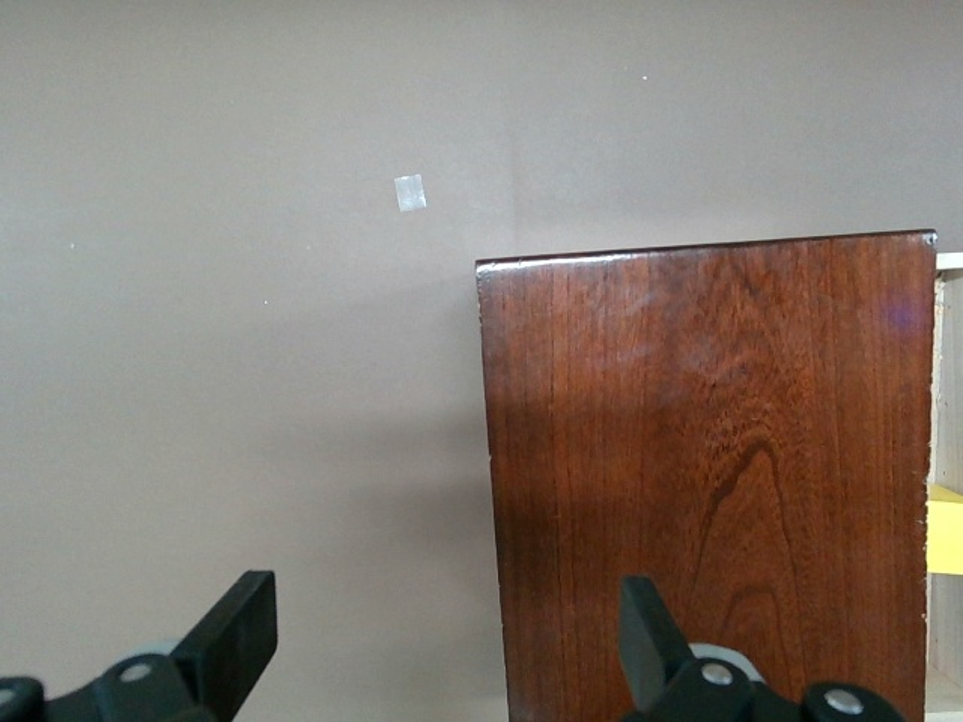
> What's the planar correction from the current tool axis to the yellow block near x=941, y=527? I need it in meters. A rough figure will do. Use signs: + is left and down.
[-0.30, 0.06]
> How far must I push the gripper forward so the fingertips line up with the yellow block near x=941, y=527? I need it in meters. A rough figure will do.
0.21
